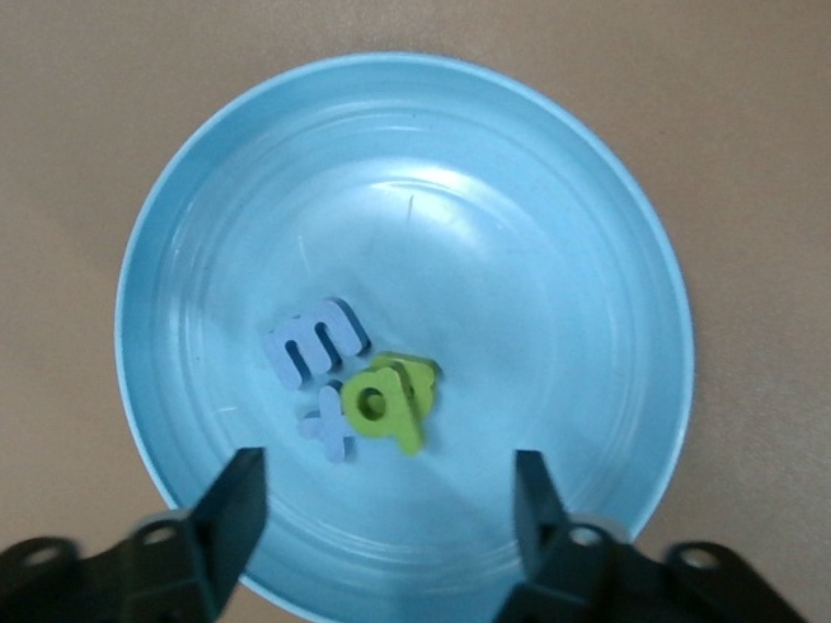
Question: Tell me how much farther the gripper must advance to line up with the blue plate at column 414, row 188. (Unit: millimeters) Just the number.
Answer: 50

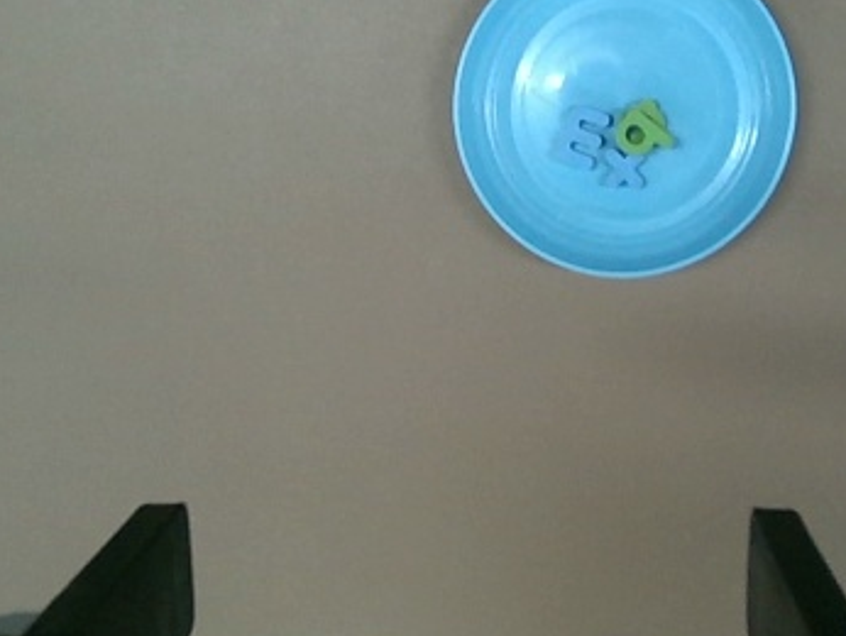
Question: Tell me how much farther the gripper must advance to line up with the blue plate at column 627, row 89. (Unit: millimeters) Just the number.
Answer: 418

